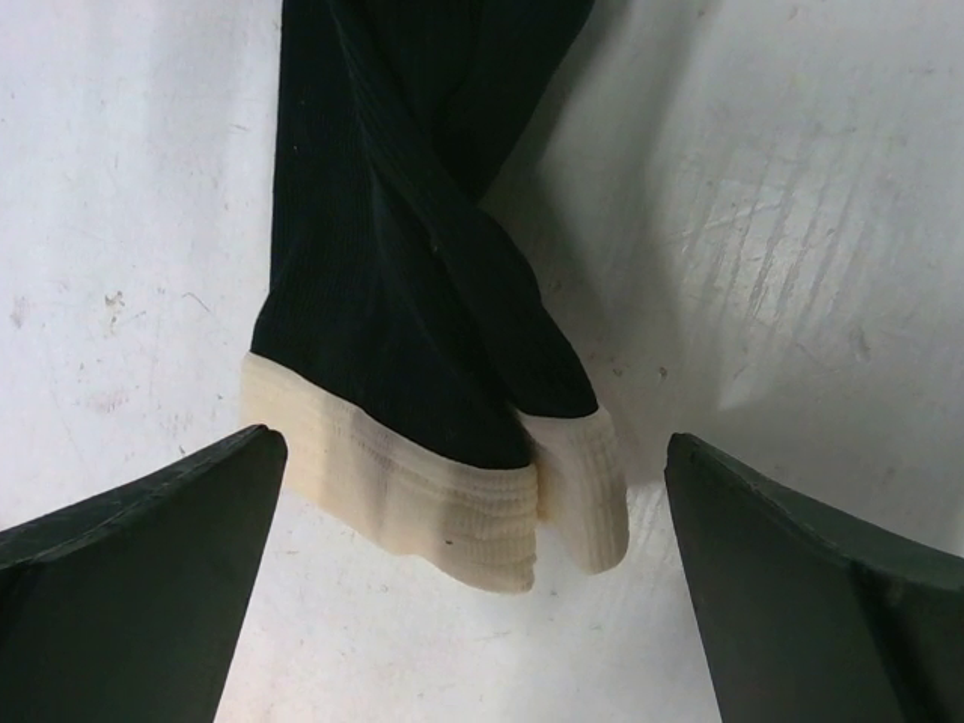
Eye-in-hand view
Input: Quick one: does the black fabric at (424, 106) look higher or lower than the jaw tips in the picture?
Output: higher
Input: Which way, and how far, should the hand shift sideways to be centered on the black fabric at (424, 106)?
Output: left 0.009 m
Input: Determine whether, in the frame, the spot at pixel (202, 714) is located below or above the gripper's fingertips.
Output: below
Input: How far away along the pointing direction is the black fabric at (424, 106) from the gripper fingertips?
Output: 0.040 m
